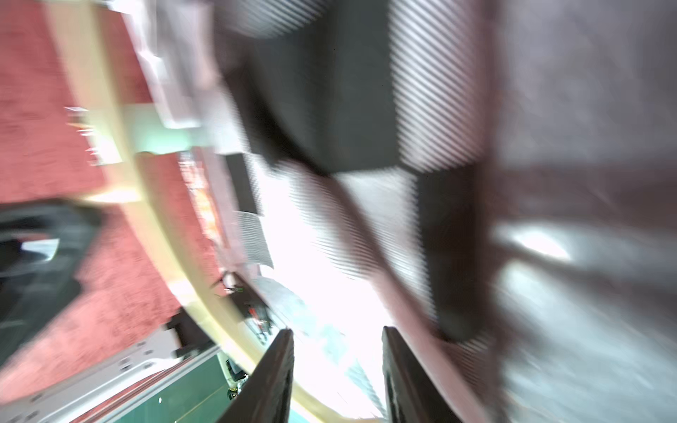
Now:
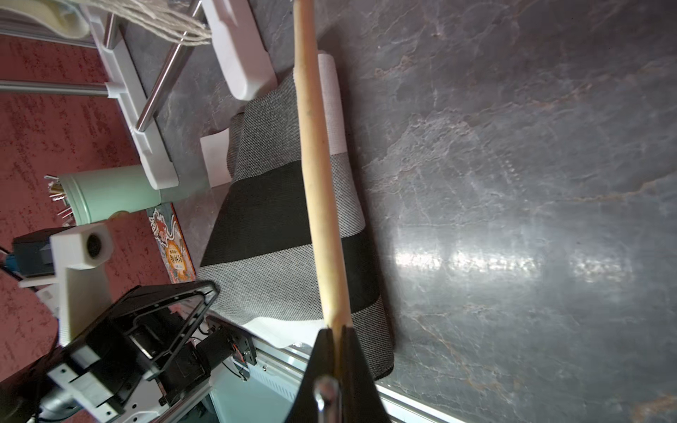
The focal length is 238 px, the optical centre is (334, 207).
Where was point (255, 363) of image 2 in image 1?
[270, 333]
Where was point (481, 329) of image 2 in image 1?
out of view
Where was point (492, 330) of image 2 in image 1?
out of view
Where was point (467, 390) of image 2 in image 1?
out of view
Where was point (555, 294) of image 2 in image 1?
out of view
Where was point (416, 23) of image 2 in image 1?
out of view
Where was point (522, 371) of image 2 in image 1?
out of view
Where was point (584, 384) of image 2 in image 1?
out of view
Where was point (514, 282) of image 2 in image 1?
out of view
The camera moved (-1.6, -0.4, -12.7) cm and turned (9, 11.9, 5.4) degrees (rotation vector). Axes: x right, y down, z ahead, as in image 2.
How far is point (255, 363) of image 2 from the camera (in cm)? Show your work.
Same point in image 1: (270, 333)
Lens distortion: small, but non-square pixels can throw off triangulation
Depth by eye: about 51.4 cm
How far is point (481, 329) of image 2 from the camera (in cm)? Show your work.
Same point in image 1: out of view, so can't triangulate
Depth by eye: about 21.0 cm
